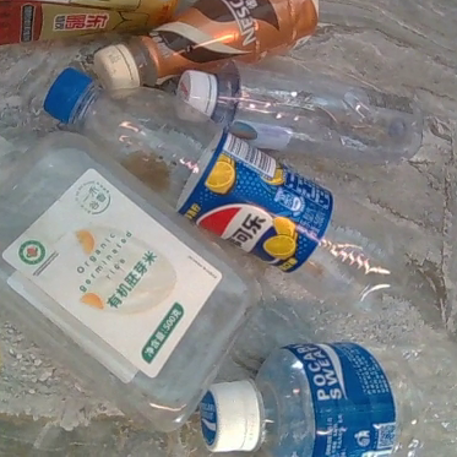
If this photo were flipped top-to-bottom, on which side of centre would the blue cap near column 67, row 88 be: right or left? left
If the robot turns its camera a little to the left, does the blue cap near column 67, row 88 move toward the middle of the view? yes
